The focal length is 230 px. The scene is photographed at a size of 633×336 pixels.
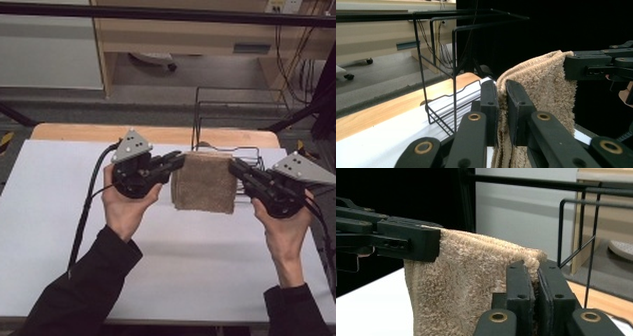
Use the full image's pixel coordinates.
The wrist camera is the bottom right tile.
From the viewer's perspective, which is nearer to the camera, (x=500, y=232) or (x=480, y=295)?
(x=480, y=295)

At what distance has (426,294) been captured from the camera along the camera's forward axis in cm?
16.8

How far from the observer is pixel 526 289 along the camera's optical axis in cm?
7.9

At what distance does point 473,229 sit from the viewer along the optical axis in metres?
1.854

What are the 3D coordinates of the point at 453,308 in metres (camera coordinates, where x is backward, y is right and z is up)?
(-0.151, -0.020, -0.037)

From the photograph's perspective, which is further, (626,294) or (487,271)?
(626,294)

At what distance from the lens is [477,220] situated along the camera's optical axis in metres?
2.060

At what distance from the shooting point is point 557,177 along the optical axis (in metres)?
1.425

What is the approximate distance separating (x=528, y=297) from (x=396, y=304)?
1.677 feet

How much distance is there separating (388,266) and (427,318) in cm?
168.1

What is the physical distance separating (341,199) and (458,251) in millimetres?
121

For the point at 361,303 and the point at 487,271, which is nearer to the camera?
the point at 487,271

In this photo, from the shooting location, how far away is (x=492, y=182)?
56.69 inches

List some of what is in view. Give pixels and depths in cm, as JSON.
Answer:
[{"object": "towel", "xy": [458, 292], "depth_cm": 14.6}]

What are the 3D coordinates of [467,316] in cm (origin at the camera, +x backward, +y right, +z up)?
(-14.0, -1.0, -3.9)

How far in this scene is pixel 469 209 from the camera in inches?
67.78

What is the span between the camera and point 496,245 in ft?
0.394

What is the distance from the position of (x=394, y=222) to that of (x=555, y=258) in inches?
63.32
